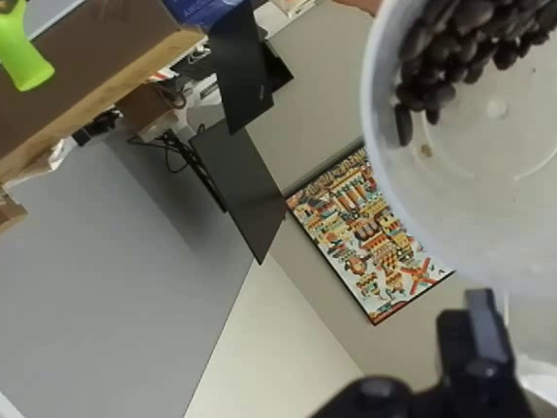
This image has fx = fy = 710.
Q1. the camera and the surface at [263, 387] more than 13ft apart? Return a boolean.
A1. false

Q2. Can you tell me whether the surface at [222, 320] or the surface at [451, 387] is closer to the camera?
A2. surface at [451, 387]

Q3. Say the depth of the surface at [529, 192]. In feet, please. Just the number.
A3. 0.6

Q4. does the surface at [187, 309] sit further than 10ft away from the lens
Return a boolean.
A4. false

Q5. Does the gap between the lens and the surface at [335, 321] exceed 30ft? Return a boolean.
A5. false

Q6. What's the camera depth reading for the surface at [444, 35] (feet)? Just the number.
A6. 0.5

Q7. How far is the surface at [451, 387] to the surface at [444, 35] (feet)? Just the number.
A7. 0.3

